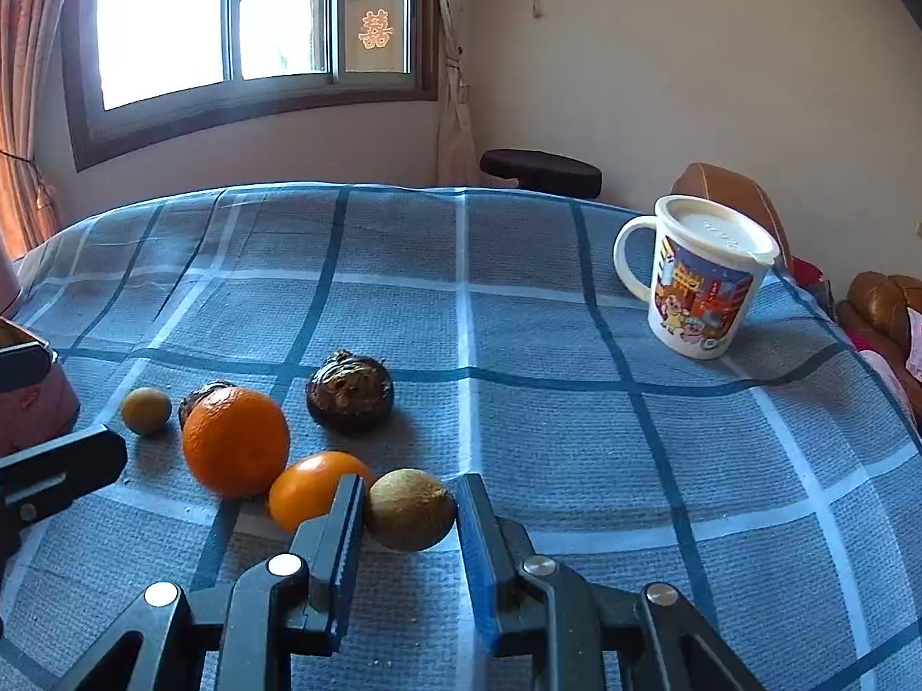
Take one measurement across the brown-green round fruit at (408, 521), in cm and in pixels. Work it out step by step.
Actual size ≈ 2.4 cm
Edges: (403, 551), (418, 470)
Apparent size = √((418 − 403)² + (551 − 470)²) = 82 px
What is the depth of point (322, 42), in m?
1.321
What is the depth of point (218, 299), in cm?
29.3
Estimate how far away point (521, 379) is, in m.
0.232
